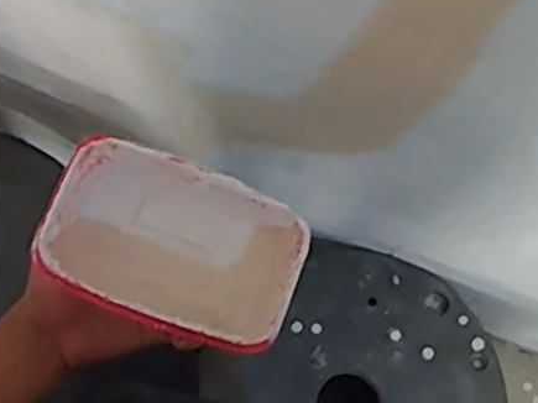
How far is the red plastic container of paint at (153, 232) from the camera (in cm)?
51.7
